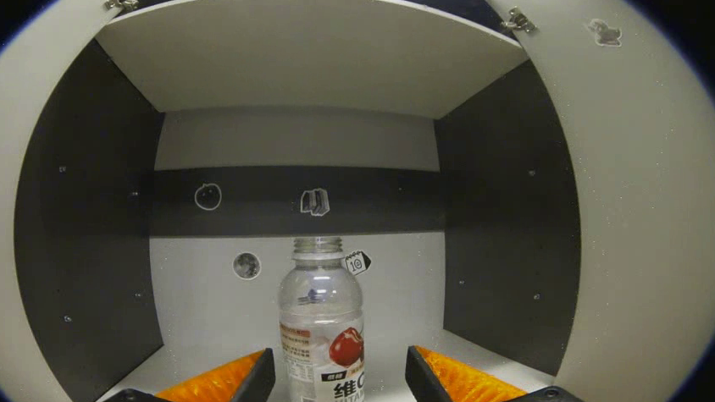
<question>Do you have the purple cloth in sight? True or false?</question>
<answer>False.</answer>
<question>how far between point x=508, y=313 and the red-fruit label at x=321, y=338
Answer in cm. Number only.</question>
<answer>25.5</answer>
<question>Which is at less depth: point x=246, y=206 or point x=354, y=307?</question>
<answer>point x=354, y=307</answer>
